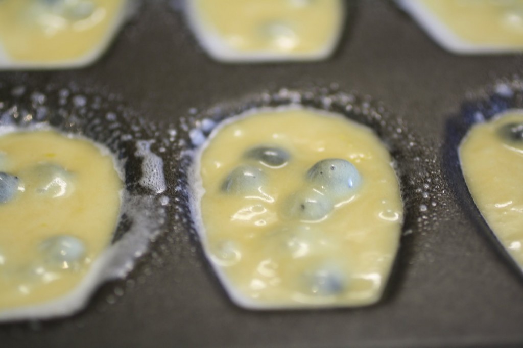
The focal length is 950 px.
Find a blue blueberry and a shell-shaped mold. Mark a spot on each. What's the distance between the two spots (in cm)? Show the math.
Blue blueberry: pixel (334, 176), depth ≈ 19.8 cm
Shell-shaped mold: pixel (302, 197), depth ≈ 19.6 cm
Difference across the image ≈ 0.8 cm
Depth difference = 19.8 - 19.6 = 0.2 cm
Distance = √(difference across the image² + depth difference²) = √(0.8² + 0.2²) = 0.8 cm
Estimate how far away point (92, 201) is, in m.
0.20
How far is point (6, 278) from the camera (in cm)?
18.3
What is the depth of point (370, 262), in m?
0.19
